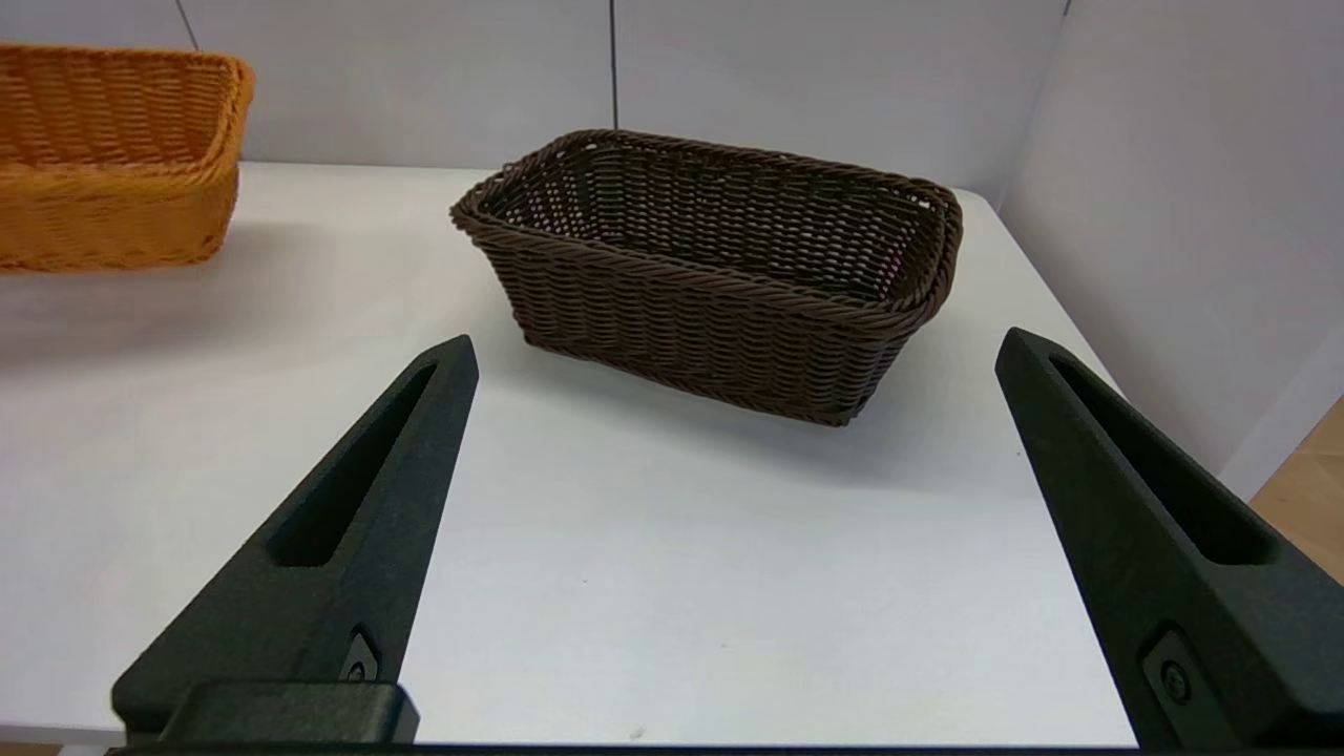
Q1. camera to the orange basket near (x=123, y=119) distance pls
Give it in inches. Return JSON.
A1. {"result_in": 21.0}

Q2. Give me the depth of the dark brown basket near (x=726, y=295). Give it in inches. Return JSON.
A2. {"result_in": 13.2}

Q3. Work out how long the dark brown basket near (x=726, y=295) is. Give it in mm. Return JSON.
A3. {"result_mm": 267}

